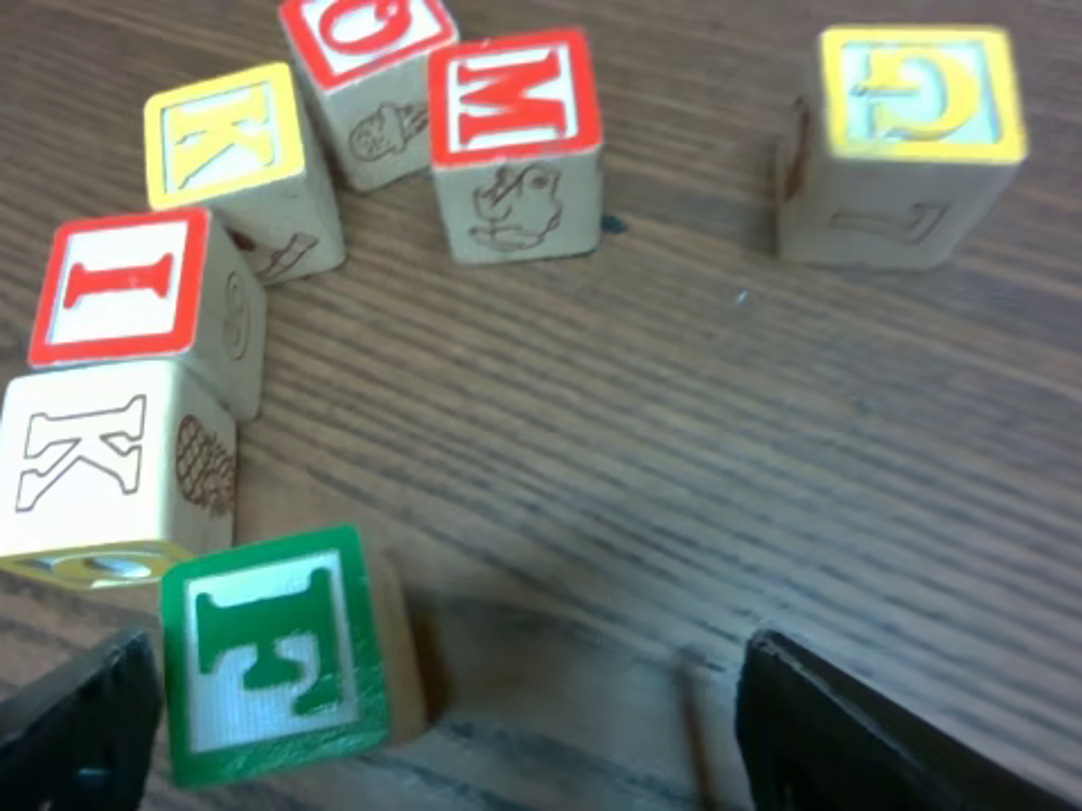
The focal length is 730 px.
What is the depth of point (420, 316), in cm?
15.1
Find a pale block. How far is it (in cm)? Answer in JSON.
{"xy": [113, 471], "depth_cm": 11.1}
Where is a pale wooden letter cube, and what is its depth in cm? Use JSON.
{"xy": [905, 147], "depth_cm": 11.8}
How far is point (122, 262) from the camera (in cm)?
12.7
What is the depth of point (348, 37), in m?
0.143
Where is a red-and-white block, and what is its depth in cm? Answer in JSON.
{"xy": [512, 82], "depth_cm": 13.2}
